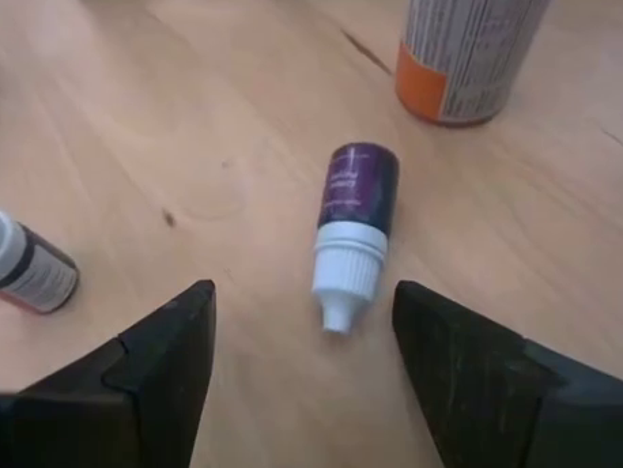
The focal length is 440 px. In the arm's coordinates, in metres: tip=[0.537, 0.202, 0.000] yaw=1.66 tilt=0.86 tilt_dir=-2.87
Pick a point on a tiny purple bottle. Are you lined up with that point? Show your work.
Tiny purple bottle: pixel (351, 231)
Spot straight below the gripper: (316, 304)
Offset right in the image ≈ 0.010 m
Offset up in the image ≈ 0.014 m
Image right, in the arm's axes = (cos(yaw), sin(yaw)) = (cos(1.66), sin(1.66)) = (-0.089, 0.996)
Image up, in the arm's axes = (-sin(yaw), cos(yaw)) = (-0.996, -0.089)
Move = offset right × image right + offset up × image up = 0.010 × (-0.089, 0.996) + 0.014 × (-0.996, -0.089) = (-0.015, 0.009) m
Target = tip + move = (0.537, 0.202) + (-0.015, 0.009) = (0.522, 0.211) m
Length of the move = √((-0.015)² + 0.009²) = 0.017 m
Lined up (within 0.02 m)? 0.017 < 0.02, so yes
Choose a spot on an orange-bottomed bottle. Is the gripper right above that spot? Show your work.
Orange-bottomed bottle: pixel (467, 46)
Spot straight below the gripper: (316, 304)
Offset right in the image ≈ 0.042 m
Offset up in the image ≈ 0.053 m
Image right, in the arm's axes = (cos(yaw), sin(yaw)) = (cos(1.66), sin(1.66)) = (-0.089, 0.996)
Image up, in the arm's axes = (-sin(yaw), cos(yaw)) = (-0.996, -0.089)
Move = offset right × image right + offset up × image up = 0.042 × (-0.089, 0.996) + 0.053 × (-0.996, -0.089) = (-0.057, 0.037) m
Target = tip + move = (0.537, 0.202) + (-0.057, 0.037) = (0.480, 0.239) m
Length of the move = √((-0.057)² + 0.037²) = 0.068 m
Lined up (within 0.02 m)? 0.068 ≥ 0.02, so no
